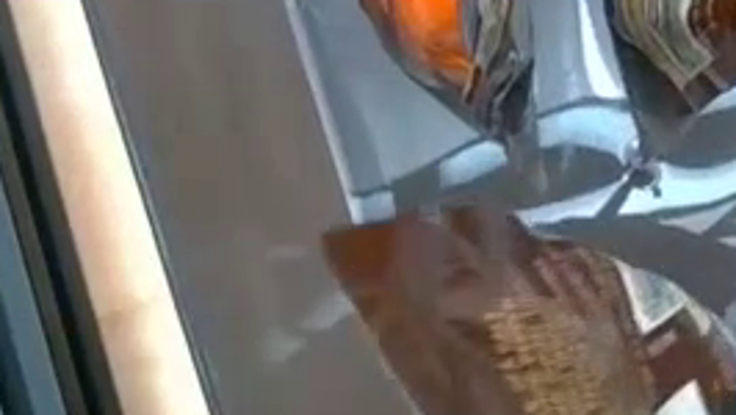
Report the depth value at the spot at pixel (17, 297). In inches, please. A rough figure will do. 8
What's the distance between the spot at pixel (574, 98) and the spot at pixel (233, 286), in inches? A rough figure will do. 3
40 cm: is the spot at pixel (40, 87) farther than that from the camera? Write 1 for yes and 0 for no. 0
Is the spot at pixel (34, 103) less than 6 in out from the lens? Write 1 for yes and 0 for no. 0
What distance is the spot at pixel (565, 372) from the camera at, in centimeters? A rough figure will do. 8
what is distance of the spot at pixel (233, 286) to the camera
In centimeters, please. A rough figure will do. 20
